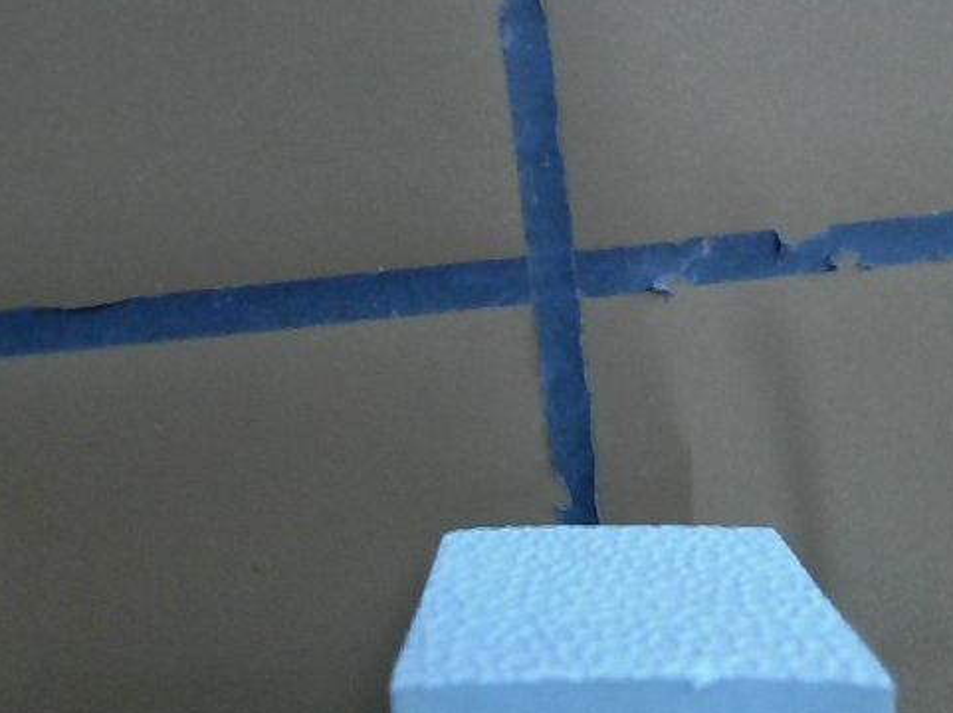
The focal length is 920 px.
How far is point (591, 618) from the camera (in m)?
0.124
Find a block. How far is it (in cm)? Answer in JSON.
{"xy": [668, 630], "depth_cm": 12.0}
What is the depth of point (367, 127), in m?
0.189
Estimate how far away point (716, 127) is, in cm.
19.0
